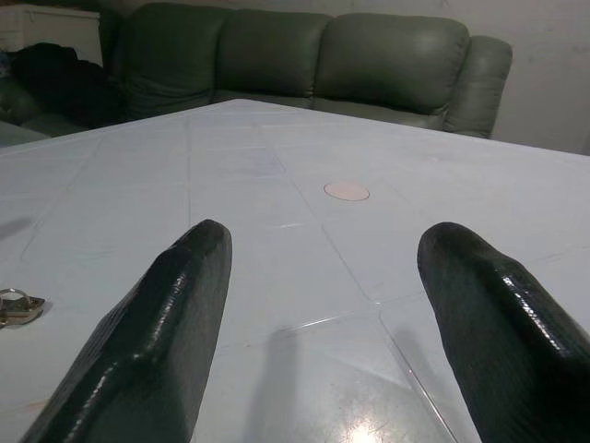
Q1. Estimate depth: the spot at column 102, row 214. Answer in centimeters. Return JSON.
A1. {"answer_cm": 31.3}

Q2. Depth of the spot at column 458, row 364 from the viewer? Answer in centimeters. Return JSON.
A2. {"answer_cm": 8.2}

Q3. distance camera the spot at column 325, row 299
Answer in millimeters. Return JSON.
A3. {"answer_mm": 236}

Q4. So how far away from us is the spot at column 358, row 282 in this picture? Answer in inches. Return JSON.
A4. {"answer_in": 10.0}

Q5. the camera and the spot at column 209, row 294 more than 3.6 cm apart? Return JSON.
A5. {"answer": true}

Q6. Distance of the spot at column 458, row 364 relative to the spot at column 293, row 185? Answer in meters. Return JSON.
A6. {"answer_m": 0.335}

